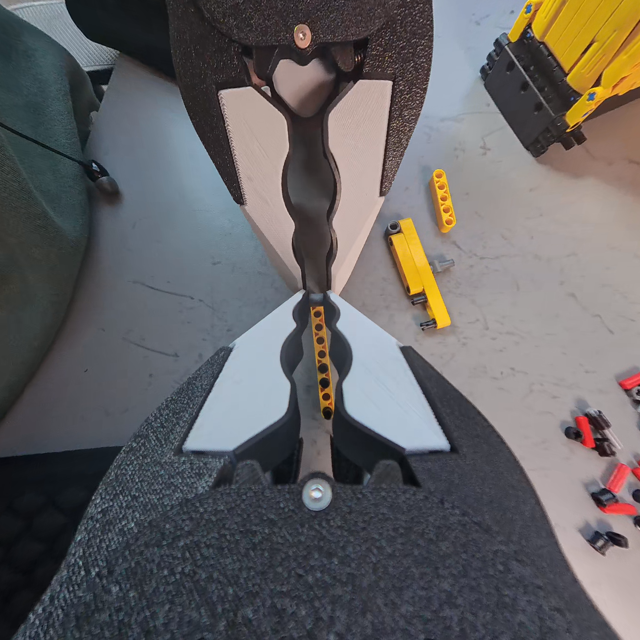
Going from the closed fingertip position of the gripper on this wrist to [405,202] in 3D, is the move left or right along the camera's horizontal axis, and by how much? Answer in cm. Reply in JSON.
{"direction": "right", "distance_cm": 5.7}

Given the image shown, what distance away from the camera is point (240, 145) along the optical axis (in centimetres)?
11.0

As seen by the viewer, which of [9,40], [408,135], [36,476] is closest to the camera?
[408,135]

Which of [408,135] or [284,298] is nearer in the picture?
[408,135]

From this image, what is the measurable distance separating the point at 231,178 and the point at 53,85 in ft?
0.526

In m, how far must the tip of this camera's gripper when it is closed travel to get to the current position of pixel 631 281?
0.190

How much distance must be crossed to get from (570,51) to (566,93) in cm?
1.9

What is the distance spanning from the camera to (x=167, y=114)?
0.193 m

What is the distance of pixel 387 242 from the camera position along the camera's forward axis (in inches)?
6.83

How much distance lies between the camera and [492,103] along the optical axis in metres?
0.186

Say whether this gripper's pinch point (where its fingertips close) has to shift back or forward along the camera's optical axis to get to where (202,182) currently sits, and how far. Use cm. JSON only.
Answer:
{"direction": "forward", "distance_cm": 3.2}

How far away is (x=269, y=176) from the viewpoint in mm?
117

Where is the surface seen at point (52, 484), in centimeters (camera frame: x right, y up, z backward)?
(-13.7, -8.4, -13.8)

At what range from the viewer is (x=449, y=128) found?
7.26 inches

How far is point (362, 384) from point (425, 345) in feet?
0.317

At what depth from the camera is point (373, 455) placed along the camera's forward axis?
0.225ft

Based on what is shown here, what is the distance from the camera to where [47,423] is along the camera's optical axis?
6.36 inches

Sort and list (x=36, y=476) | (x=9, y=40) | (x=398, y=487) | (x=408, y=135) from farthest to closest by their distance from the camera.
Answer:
(x=9, y=40) > (x=36, y=476) > (x=408, y=135) > (x=398, y=487)

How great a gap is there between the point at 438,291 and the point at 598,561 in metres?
0.163

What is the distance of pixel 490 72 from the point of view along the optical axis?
0.182m

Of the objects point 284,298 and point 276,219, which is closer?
point 276,219

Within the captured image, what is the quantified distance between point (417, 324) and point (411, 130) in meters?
0.100

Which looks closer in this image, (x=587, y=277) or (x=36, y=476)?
(x=36, y=476)

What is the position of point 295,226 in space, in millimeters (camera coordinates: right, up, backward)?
(-12, 45, -130)

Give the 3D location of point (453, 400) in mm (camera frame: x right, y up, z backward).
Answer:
(37, -23, -75)

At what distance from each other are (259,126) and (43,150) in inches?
5.61

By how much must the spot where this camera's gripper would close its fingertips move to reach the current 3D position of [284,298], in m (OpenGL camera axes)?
(-0.023, -0.001, -0.017)
